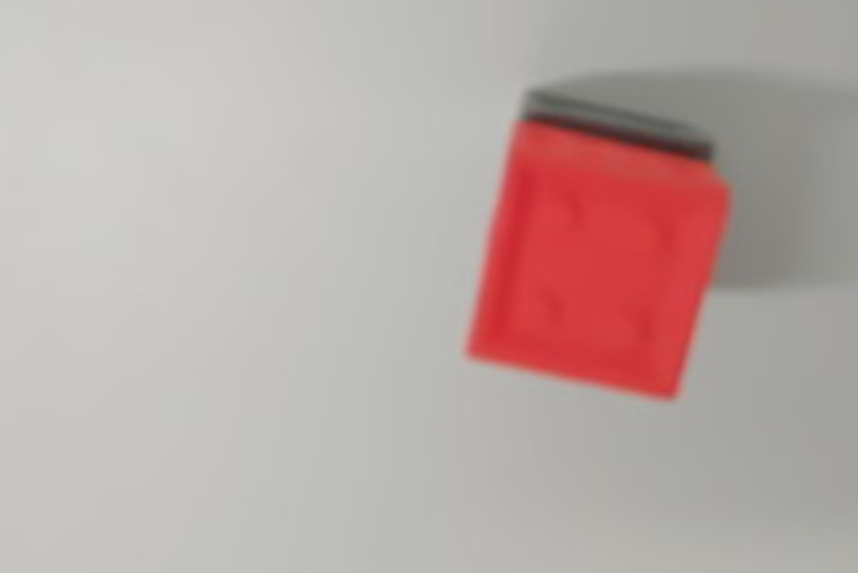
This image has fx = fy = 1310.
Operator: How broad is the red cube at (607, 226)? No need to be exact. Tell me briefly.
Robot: I'd say 5 cm.
